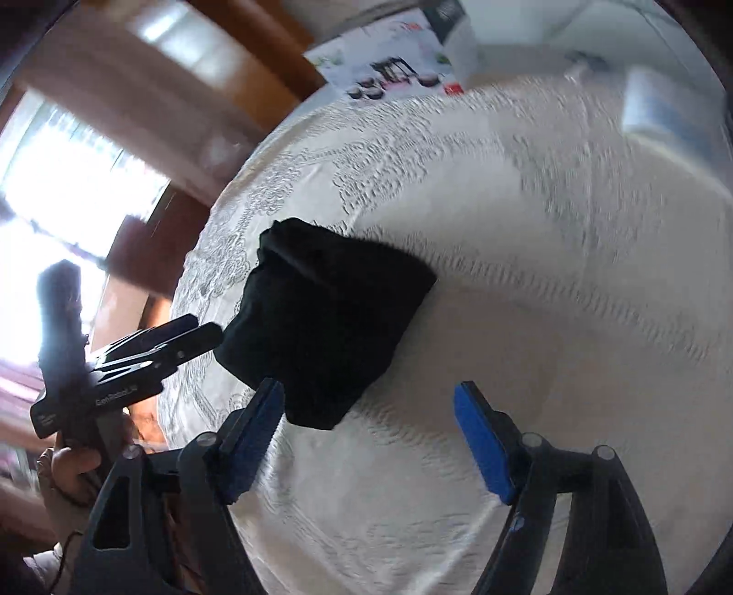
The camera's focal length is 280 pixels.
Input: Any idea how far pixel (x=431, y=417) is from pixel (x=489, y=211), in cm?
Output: roughly 17.3 cm
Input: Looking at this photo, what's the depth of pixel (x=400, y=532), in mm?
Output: roughly 166 mm
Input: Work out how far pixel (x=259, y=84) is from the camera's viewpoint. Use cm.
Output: roughly 59.5 cm
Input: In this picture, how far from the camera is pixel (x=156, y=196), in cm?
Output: roughly 113.0 cm
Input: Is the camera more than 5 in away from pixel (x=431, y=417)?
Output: yes
